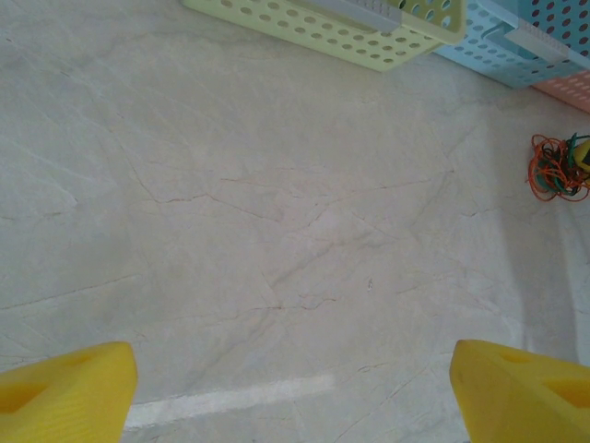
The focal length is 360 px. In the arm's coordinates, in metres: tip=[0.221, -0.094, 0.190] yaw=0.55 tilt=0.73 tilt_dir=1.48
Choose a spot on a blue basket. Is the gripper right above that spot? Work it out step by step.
Blue basket: pixel (523, 43)
Going straight down, the gripper lands at: (172, 299)
Gap right in the image ≈ 0.285 m
Gap up in the image ≈ 0.218 m
Image right, in the arm's axes = (cos(yaw), sin(yaw)) = (cos(0.55), sin(0.55)) = (0.853, 0.523)
Image up, in the arm's axes = (-sin(yaw), cos(yaw)) = (-0.523, 0.853)
Move = gap right · image right + gap up · image up = 0.285 · (0.853, 0.523) + 0.218 · (-0.523, 0.853) = (0.129, 0.335) m
Target = tip + move = (0.221, -0.094) + (0.129, 0.335) = (0.350, 0.241) m
Length of the move = √(0.129² + 0.335²) = 0.359 m
Lined up (within 0.02 m)? 0.359 ≥ 0.02, so no
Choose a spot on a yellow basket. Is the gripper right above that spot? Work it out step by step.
Yellow basket: pixel (286, 14)
Going straight down, the gripper lands at: (172, 299)
Gap right in the image ≈ 0.065 m
Gap up in the image ≈ 0.200 m
Image right, in the arm's axes = (cos(yaw), sin(yaw)) = (cos(0.55), sin(0.55)) = (0.853, 0.523)
Image up, in the arm's axes = (-sin(yaw), cos(yaw)) = (-0.523, 0.853)
Move = gap right · image right + gap up · image up = 0.065 · (0.853, 0.523) + 0.200 · (-0.523, 0.853) = (-0.049, 0.205) m
Target = tip + move = (0.221, -0.094) + (-0.049, 0.205) = (0.172, 0.111) m
Length of the move = √((-0.049)² + 0.205²) = 0.211 m
Lined up (within 0.02 m)? 0.211 ≥ 0.02, so no
